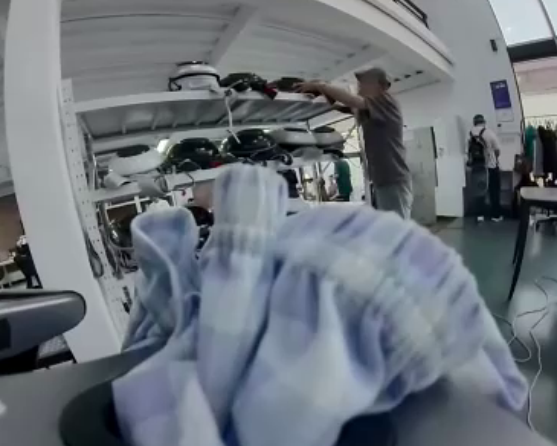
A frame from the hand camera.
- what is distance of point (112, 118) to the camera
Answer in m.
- 0.970 meters
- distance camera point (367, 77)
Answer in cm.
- 140.3 centimeters
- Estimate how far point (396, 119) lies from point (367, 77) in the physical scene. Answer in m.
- 0.340 meters
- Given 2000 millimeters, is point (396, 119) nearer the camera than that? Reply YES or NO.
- YES
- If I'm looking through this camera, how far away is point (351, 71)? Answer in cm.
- 299.5 centimeters
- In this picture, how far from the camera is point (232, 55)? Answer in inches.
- 88.6 inches
